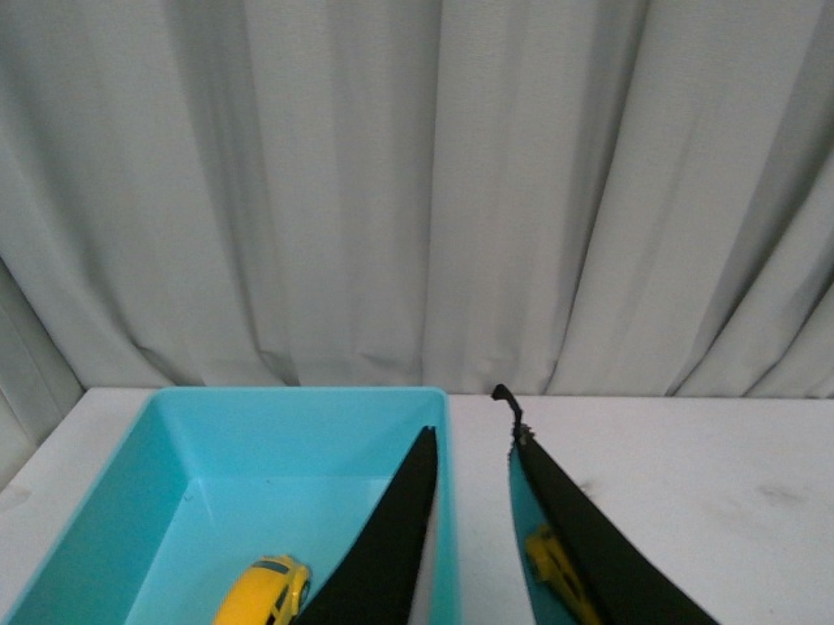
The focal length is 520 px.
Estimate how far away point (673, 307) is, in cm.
46.8
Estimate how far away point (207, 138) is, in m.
0.38
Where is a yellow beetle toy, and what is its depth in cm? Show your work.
Location: (263, 593)
Opposite edges: (230, 589), (308, 589)
Size in the image = 308 - 230 = 78 px
Physical size ≈ 5.5 cm
Depth = focal length · physical size / size in the image = 520 · 5.5 / 78 = 36.7 cm
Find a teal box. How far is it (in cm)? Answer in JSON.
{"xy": [197, 431], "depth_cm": 44.0}
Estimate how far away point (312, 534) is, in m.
0.42
